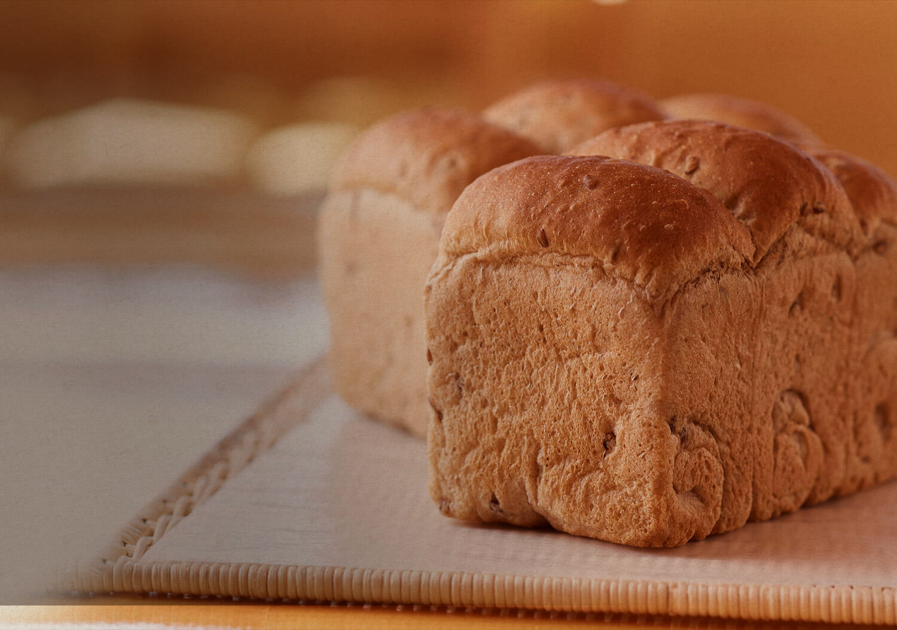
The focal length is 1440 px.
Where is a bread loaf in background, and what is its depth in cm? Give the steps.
Location: (412, 217)
Edges: (332, 362), (550, 82)
Size in pixels = sqrt((550 - 332)^2 + (362 - 82)^2) = 355 px
True size: about 14.0 cm
Distance from the camera = focal length * true size / size in pixels = 1440 * 14.0 / 355 = 56.8 cm
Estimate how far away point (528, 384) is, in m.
0.450
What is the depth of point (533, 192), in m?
0.440
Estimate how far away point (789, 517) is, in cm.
46.5
